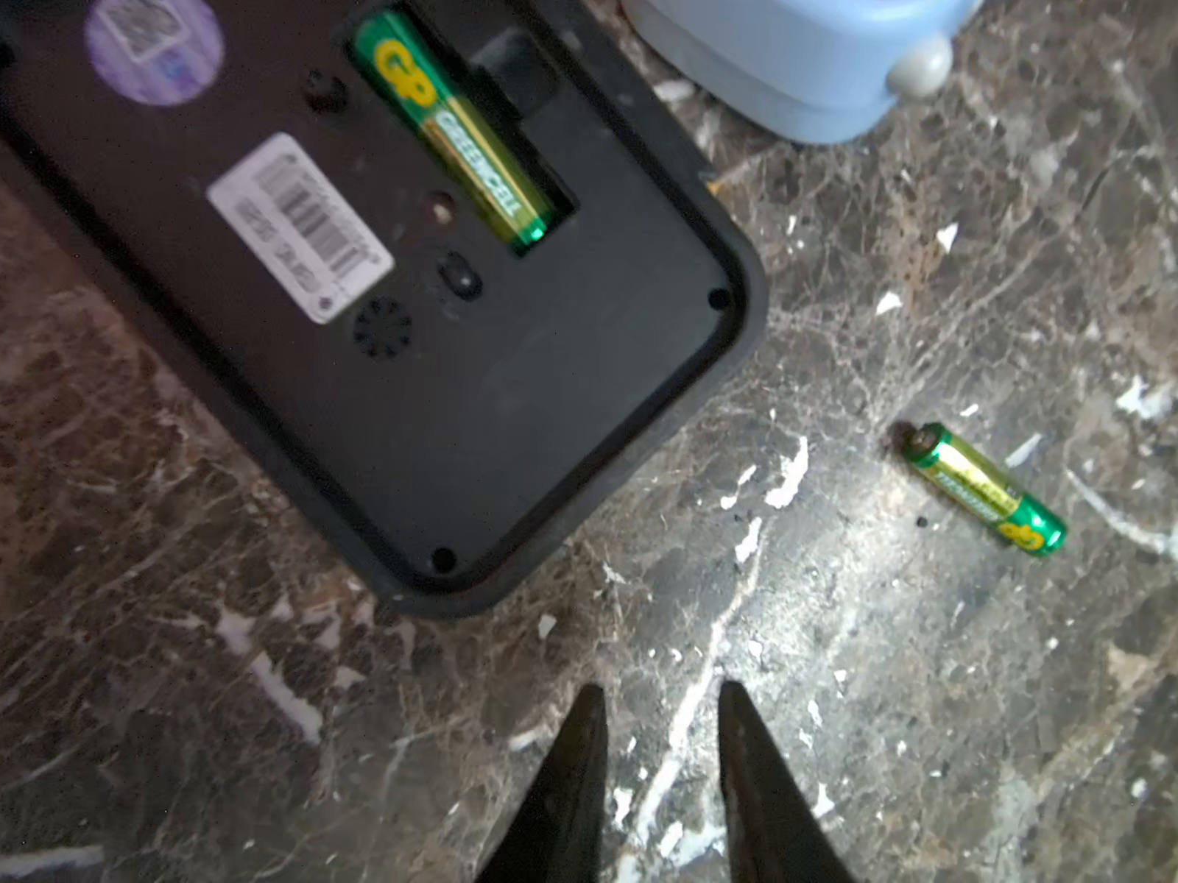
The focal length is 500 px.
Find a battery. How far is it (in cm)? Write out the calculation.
Pixel: (394, 57)
Opposite edges: (430, 146), (477, 110)
Size in the image = √((477 − 430)² + (146 − 110)²) = 59 px
Real size ≈ 1.2 cm
Distance from the camera = focal length × real size ÷ size in the image = 500 × 1.2 ÷ 59 = 10.2 cm
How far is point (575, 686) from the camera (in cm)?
13.6
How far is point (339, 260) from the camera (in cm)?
9.8
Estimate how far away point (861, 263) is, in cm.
15.0
